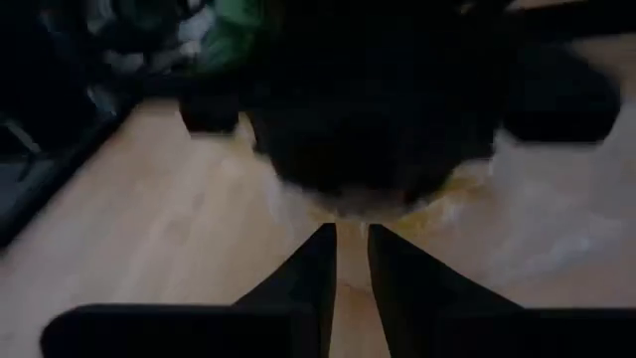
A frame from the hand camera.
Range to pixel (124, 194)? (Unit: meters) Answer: 0.373 m
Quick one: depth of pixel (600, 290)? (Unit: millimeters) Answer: 208 mm
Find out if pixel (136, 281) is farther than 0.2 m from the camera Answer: yes
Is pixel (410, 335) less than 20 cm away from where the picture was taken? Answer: yes
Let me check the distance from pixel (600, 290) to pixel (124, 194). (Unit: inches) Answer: 17.6 in
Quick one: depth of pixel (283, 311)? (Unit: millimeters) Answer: 34 mm
